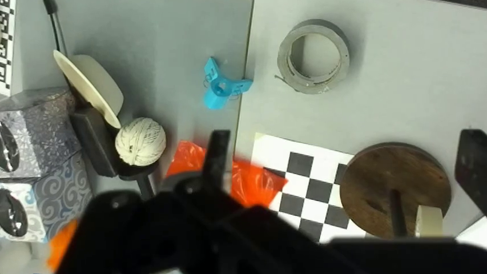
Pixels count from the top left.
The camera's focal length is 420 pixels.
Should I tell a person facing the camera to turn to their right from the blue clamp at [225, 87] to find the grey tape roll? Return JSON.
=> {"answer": "no"}
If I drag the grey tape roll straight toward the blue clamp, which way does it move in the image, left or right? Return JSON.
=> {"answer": "left"}
